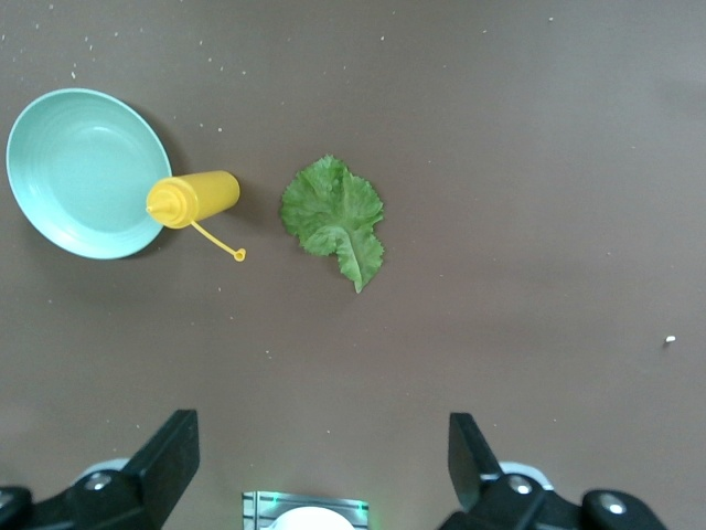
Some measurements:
the yellow squeeze bottle up/down from approach axis (gripper frame): 9.3 centimeters up.
the yellow squeeze bottle left/right of gripper: Left.
the green lettuce leaf vert. offset from the tool axis, wrist cam: 9.1 centimeters up.
distance camera to the green lettuce leaf: 52.4 centimeters.
the yellow squeeze bottle distance along gripper axis: 23.5 centimeters.
